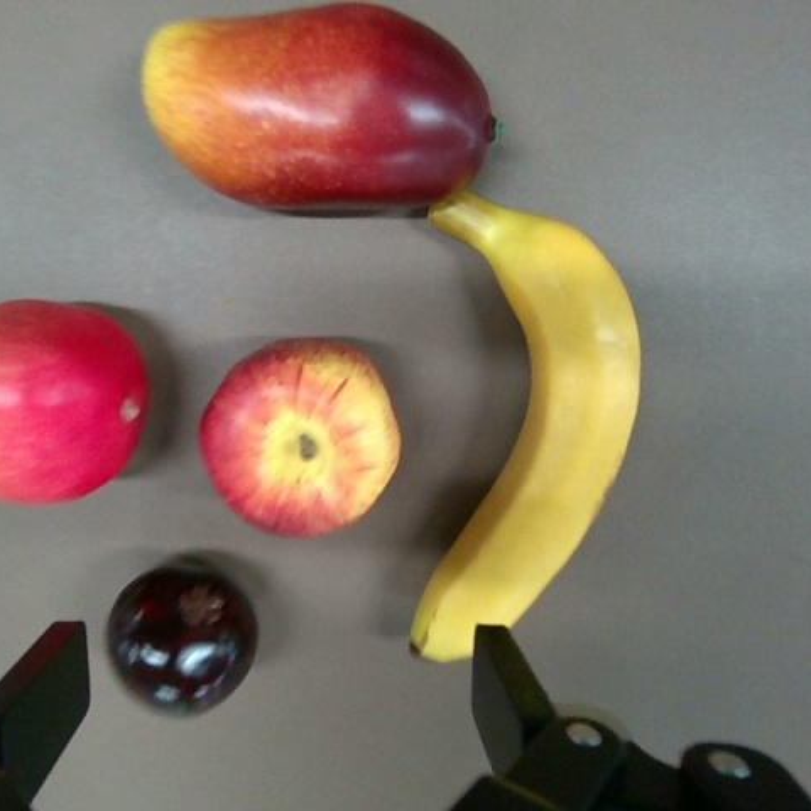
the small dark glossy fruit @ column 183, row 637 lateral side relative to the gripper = left
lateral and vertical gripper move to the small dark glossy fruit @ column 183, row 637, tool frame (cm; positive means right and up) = [-4.2, -3.1]
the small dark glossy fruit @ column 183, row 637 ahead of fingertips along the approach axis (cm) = 8.2
